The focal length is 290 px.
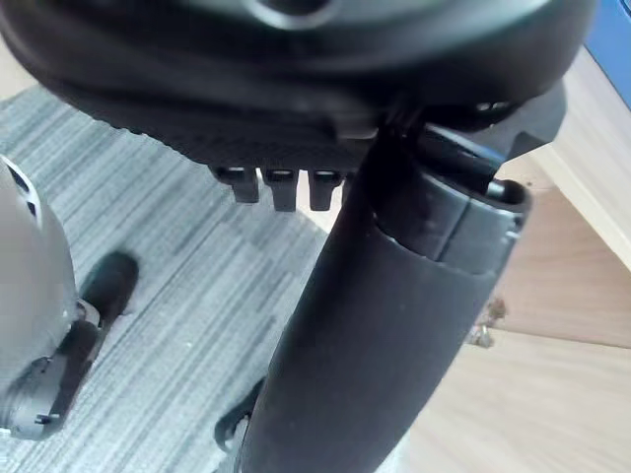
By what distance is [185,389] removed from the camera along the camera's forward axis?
1.715 ft

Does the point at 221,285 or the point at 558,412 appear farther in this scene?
the point at 221,285

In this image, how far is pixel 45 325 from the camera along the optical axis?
0.668 feet

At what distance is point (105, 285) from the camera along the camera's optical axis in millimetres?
472

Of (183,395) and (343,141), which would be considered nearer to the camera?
(343,141)

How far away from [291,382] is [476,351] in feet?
1.94

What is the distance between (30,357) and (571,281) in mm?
655

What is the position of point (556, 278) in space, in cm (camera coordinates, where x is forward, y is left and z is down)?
(50.1, -38.8, 4.5)

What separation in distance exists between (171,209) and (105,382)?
306 millimetres

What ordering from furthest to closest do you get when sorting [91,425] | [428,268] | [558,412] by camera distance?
[91,425]
[558,412]
[428,268]

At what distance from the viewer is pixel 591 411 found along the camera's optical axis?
36.7cm

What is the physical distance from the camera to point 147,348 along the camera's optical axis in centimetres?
50.8

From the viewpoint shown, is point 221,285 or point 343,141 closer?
point 343,141

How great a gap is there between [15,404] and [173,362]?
0.34m

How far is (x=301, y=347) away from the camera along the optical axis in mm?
63

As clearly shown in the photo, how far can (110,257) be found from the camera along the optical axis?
499 millimetres

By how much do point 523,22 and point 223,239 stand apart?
1.890ft

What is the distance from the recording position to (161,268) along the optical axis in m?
0.53

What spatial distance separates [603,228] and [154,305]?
61.6 centimetres

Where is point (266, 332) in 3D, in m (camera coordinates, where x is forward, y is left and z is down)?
(0.580, 0.119, 0.158)

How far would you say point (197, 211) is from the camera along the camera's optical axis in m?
0.56

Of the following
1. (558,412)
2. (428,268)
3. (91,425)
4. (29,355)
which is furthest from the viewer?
(91,425)

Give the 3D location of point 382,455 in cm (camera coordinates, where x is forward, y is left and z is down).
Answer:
(6.5, -1.2, 4.5)
